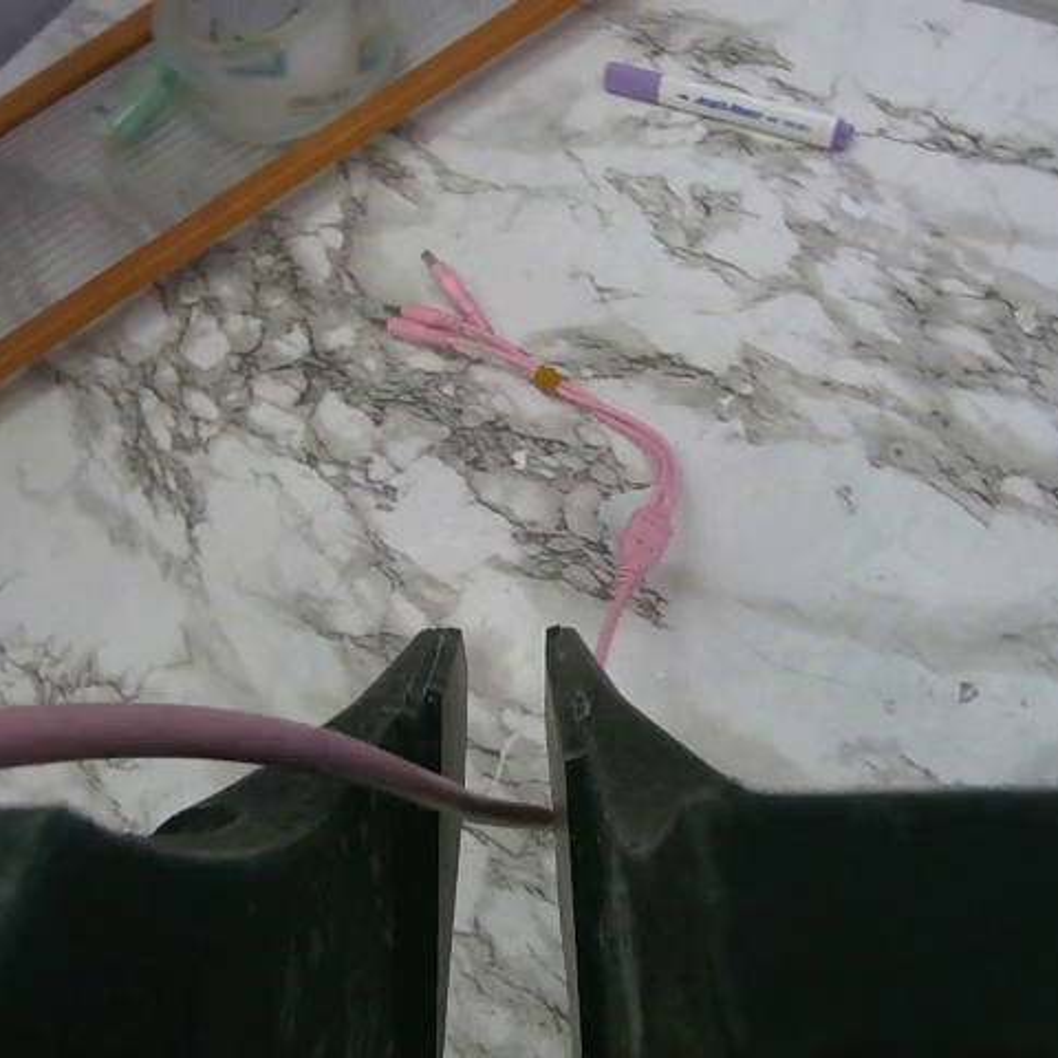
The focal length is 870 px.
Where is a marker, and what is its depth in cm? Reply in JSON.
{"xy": [631, 82], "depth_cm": 41.3}
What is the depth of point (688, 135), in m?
0.404
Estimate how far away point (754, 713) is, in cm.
30.0
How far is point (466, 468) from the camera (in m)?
0.361
